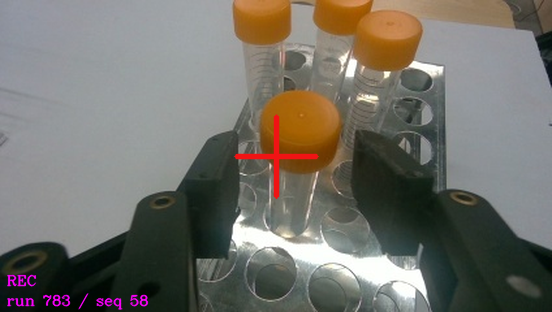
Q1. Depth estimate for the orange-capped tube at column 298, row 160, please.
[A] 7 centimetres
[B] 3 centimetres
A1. [A]

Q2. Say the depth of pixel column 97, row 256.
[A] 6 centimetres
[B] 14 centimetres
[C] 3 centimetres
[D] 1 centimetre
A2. [A]

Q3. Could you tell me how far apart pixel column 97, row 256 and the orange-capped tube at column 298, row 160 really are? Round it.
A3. 5 centimetres

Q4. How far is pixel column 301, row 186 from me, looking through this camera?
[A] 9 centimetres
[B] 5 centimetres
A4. [A]

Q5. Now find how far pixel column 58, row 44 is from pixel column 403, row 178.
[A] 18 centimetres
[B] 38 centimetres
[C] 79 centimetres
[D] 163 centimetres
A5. [B]

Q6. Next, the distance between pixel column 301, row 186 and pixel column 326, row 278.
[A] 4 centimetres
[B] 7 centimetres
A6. [A]

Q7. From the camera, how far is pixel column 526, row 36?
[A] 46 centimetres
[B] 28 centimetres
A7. [B]

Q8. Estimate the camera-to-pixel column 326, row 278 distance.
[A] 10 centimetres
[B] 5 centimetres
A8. [A]

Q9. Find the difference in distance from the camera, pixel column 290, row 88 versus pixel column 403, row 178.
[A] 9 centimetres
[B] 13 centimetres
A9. [A]

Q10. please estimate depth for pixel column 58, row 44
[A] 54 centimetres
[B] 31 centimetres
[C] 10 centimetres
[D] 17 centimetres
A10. [B]

